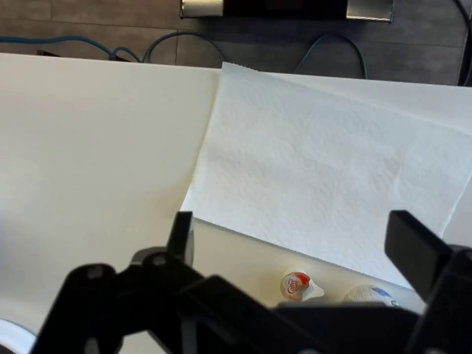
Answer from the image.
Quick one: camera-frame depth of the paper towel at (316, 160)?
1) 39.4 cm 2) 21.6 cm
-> 1
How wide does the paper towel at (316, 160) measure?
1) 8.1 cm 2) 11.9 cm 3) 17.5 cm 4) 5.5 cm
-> 3
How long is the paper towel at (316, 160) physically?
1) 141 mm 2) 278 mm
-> 2
